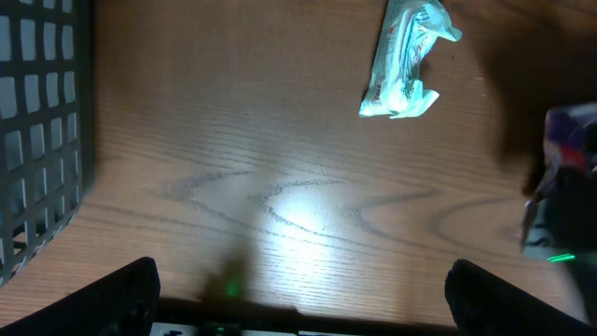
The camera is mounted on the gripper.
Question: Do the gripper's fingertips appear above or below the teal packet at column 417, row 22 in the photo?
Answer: below

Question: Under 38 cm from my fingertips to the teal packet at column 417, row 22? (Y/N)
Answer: Y

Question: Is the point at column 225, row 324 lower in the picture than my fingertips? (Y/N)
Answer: Y

